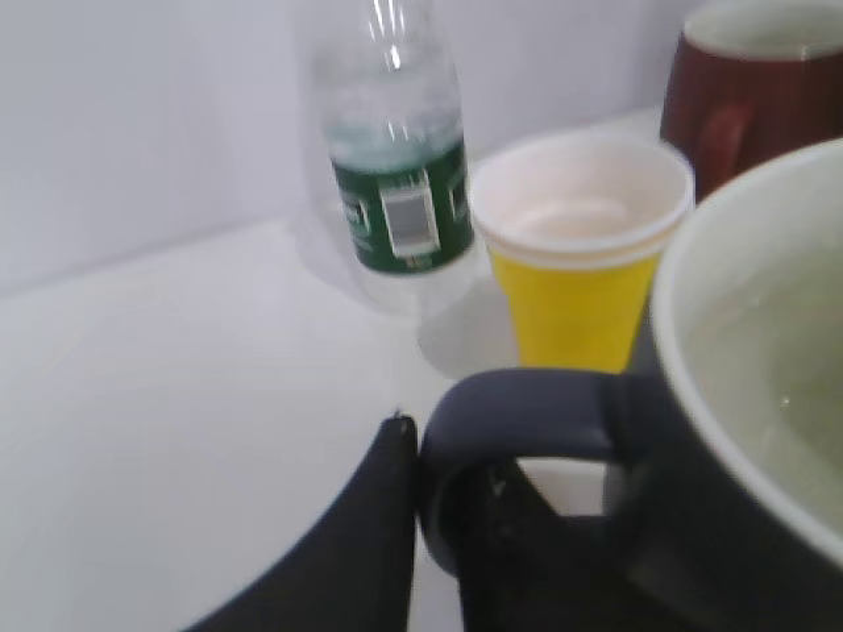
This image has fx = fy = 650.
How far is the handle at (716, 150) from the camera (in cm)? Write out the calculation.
Actual size ≈ 1.6 cm
Endpoints: (697, 145), (737, 156)
Size in pixels = √((737 − 697)² + (156 − 145)²) = 41 px
Distance from the camera = focal length × actual size ÷ size in pixels = 650 × 1.6 ÷ 41 = 25.4 cm
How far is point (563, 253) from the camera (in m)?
0.190
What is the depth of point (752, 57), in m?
0.268
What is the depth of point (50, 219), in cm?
35.5
